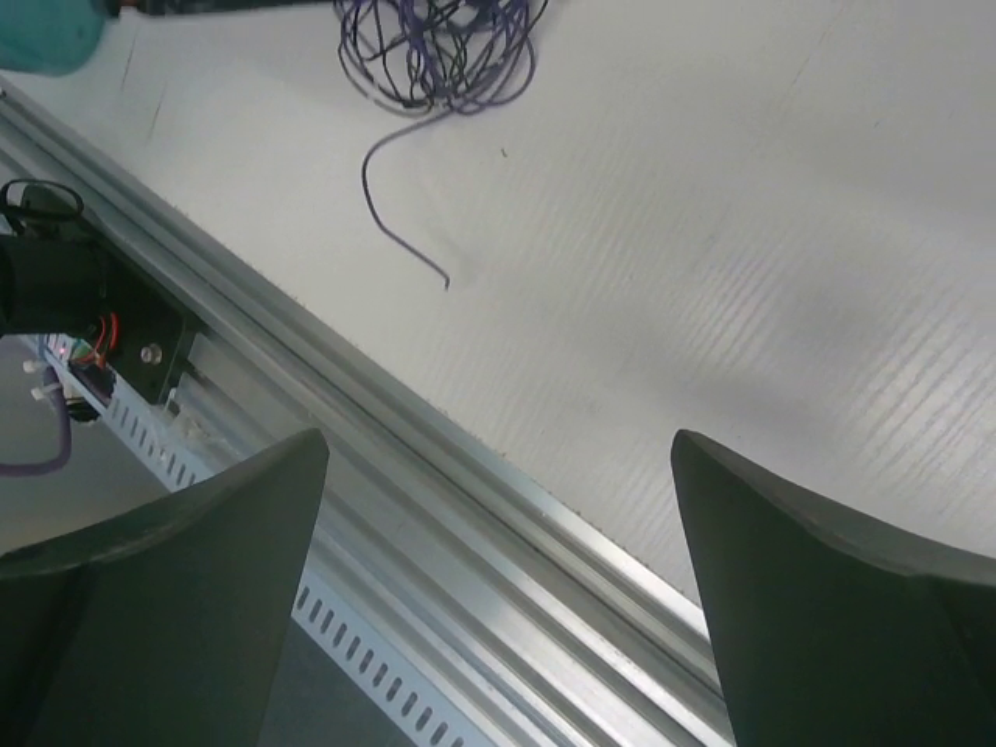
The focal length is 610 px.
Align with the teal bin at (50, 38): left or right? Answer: left
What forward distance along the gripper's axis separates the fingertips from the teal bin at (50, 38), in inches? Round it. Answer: 13 inches
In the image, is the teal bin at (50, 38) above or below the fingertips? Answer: above
